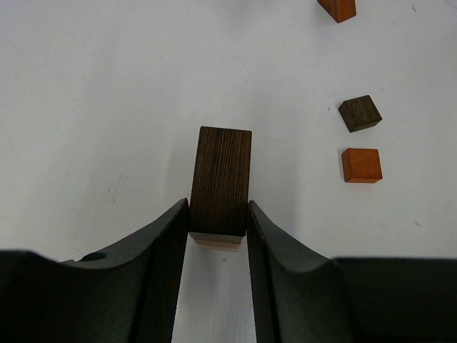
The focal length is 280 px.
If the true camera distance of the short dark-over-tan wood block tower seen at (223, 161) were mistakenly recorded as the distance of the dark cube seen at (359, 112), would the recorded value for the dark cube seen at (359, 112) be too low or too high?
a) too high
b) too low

b

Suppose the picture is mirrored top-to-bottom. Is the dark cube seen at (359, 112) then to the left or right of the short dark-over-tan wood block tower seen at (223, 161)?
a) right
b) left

a

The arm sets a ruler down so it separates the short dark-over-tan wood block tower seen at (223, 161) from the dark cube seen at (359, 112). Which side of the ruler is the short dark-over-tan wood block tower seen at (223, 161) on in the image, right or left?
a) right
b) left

b

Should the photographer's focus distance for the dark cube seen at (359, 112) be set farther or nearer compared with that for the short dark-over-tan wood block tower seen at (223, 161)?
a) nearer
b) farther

b

